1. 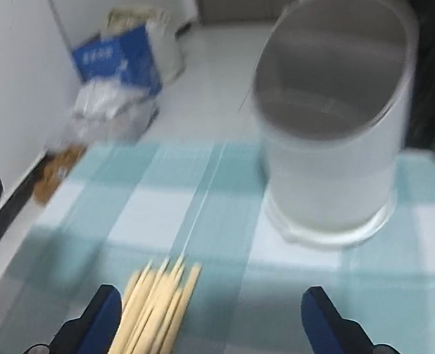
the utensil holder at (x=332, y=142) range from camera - 160 mm
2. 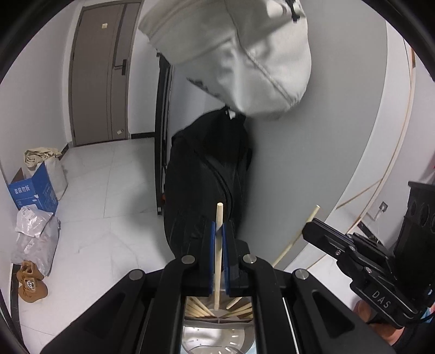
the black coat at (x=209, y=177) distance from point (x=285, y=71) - 218 mm
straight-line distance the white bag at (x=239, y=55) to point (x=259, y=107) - 79 mm
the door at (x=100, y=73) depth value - 1311 mm
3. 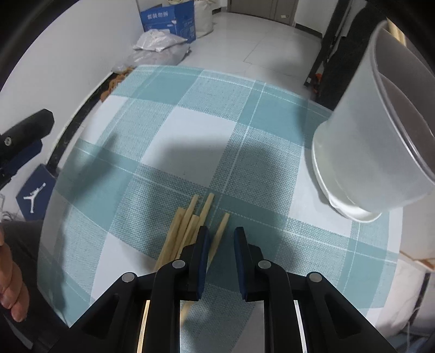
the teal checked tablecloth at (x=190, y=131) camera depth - 149 mm
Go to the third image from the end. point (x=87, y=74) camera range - 1271 mm
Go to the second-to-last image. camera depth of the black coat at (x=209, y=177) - 305 mm
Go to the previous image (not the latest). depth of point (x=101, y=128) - 1725 mm
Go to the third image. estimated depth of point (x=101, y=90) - 679 mm
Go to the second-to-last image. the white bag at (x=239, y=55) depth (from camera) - 160 mm
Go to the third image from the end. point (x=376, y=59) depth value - 166 mm
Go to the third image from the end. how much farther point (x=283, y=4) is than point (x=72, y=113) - 830 mm
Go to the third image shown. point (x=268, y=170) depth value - 139 mm
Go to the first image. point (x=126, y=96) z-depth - 1182 mm
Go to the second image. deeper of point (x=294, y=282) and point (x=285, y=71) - Point (x=285, y=71)
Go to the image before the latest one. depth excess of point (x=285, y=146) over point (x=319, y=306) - 239 mm
